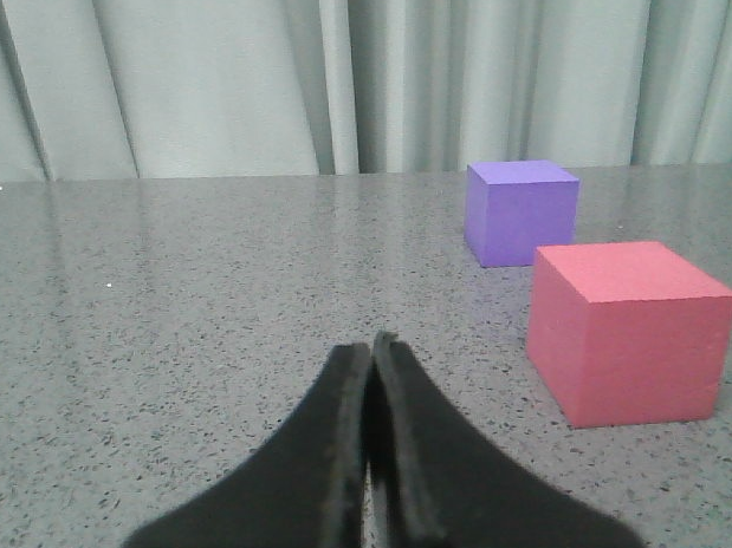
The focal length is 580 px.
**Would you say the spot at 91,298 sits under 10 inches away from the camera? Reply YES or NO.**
NO

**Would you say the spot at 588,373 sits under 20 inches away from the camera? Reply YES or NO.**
YES

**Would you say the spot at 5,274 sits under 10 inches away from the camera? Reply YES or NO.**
NO

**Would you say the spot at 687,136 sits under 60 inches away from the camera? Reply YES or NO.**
YES

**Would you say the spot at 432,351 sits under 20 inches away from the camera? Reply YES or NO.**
YES

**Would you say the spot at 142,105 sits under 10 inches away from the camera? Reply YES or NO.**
NO

